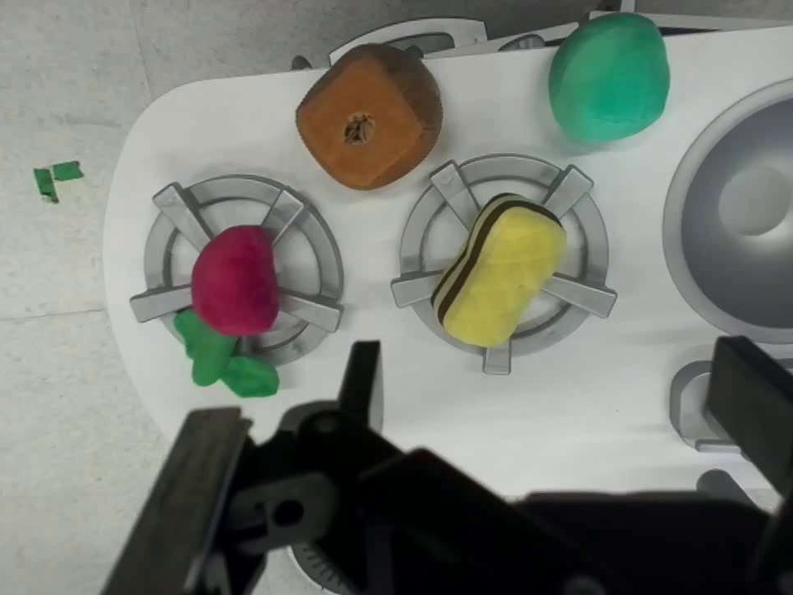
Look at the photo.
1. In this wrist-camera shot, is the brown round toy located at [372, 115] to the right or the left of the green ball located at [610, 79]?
Left
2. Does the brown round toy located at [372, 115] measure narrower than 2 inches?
Nope
